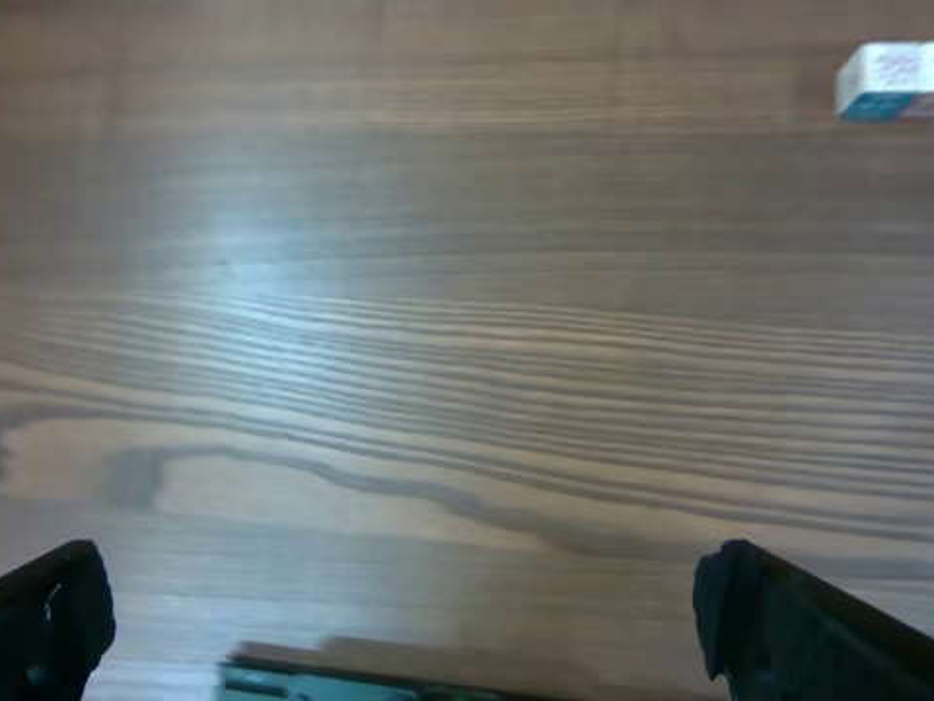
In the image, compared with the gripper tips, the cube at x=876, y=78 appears higher.
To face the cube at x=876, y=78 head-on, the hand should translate 10.5 inches to the right and 2.2 inches up.
